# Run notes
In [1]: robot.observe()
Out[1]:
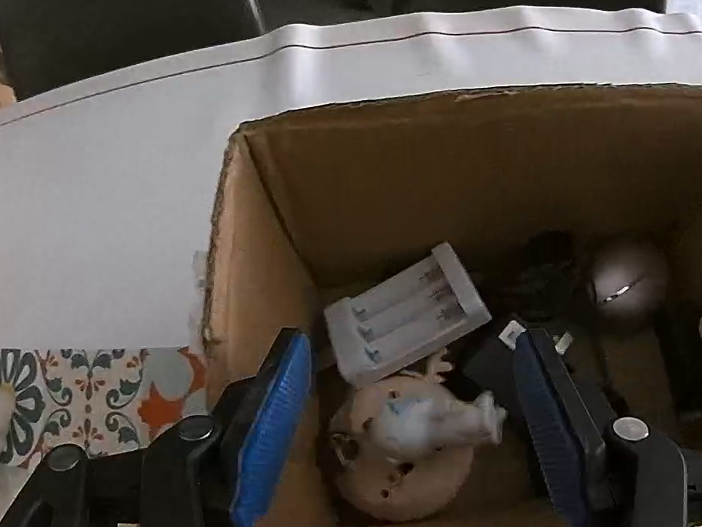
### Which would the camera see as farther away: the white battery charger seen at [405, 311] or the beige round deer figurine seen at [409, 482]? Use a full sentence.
Between the white battery charger seen at [405, 311] and the beige round deer figurine seen at [409, 482], the greater distance from the camera belongs to the white battery charger.

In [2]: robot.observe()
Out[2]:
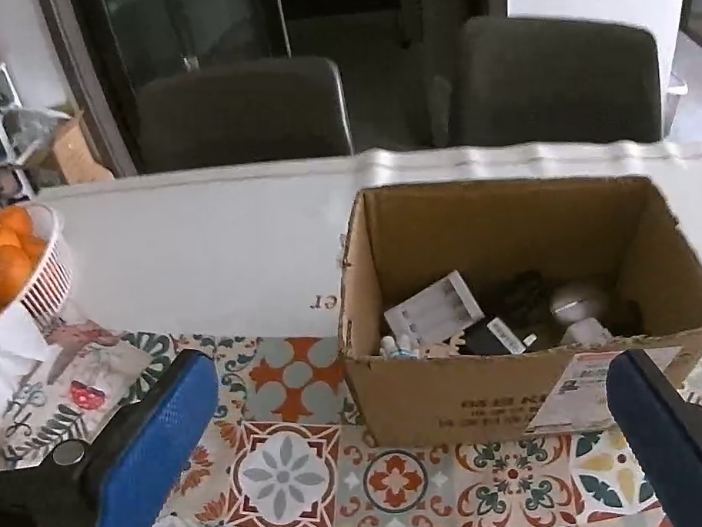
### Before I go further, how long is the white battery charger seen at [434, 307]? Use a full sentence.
The estimate for the length of the white battery charger seen at [434, 307] is 75 mm.

